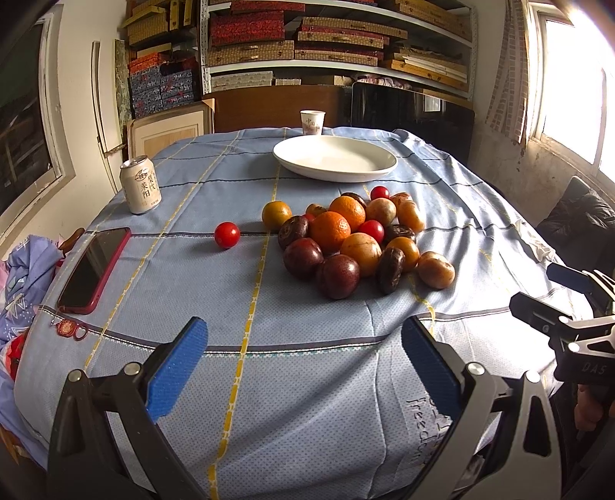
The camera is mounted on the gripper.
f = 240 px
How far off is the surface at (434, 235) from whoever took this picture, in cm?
I'd estimate 29.9 cm.
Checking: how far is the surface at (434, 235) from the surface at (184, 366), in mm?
It's about 328 mm.
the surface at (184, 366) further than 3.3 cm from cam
Yes
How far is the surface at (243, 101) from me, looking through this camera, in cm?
120.9 cm, roughly.
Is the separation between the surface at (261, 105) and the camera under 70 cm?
No
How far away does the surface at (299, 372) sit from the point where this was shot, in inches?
Roughly 5.8 in.
